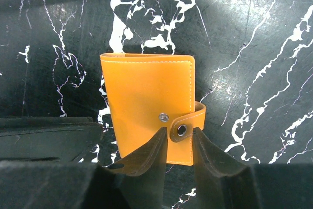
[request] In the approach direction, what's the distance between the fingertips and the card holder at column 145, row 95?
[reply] 0.023 m
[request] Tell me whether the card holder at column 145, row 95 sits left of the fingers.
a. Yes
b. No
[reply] a.
